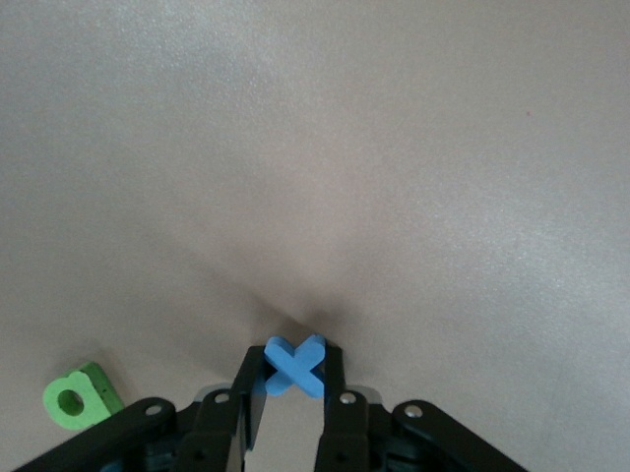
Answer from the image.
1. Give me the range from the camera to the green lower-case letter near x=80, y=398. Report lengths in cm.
roughly 16.3 centimeters
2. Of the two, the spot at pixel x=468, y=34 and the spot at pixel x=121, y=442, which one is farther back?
the spot at pixel x=468, y=34
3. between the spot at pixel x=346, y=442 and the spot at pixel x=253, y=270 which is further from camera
the spot at pixel x=253, y=270
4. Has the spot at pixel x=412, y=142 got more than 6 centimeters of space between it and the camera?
yep
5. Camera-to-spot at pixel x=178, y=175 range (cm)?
roughly 14.6 centimeters
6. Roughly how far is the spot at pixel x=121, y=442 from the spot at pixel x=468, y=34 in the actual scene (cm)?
roughly 16.7 centimeters
